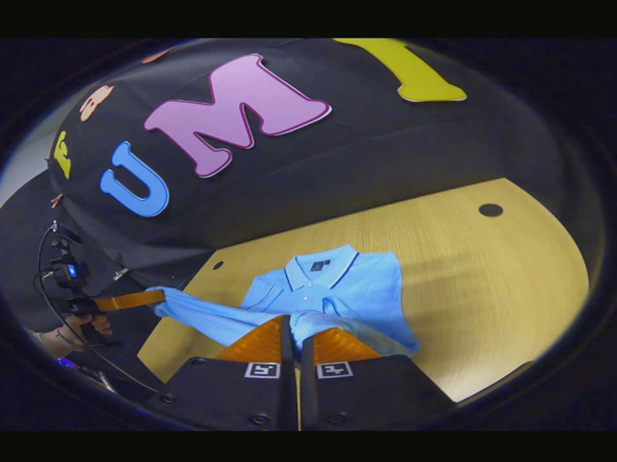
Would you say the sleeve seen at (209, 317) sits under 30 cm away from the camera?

yes

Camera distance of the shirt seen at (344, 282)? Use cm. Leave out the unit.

37.8

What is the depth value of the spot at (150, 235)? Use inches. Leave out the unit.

24.5

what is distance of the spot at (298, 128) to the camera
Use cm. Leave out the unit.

40.5

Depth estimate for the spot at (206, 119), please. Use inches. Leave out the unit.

14.6

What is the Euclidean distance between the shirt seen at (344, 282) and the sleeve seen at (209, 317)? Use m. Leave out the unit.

0.255

